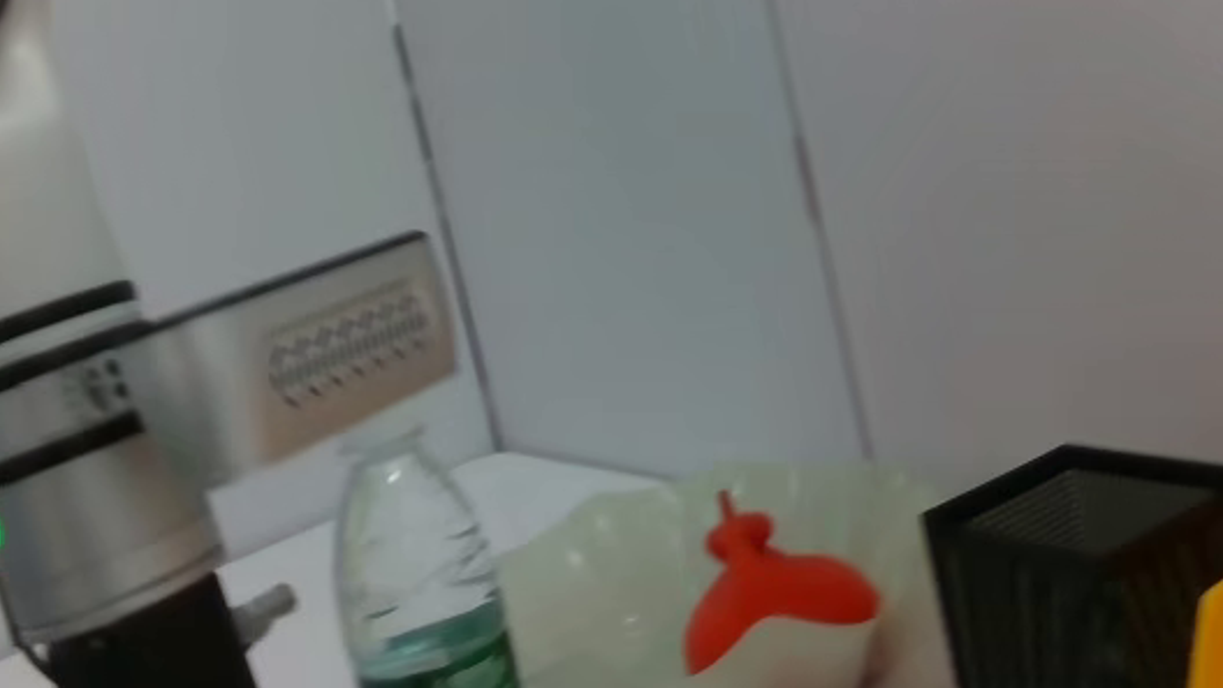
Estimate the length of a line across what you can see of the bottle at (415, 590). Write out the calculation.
True size ≈ 5.8 cm
Endpoints: (341, 608), (494, 573)
Apparent size = sqrt((494 - 341)^2 + (608 - 573)^2) = 157 px
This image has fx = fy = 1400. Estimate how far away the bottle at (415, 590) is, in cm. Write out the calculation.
Distance from the camera = focal length * true size / apparent size = 1400 * 5.8 / 157 = 51.7 cm
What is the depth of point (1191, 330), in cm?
57.0
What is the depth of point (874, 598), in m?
0.573
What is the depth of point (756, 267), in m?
0.787
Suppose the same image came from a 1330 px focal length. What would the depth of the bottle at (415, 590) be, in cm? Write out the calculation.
Distance from the camera = focal length * true size / apparent size = 1330 * 5.8 / 157 = 49.1 cm
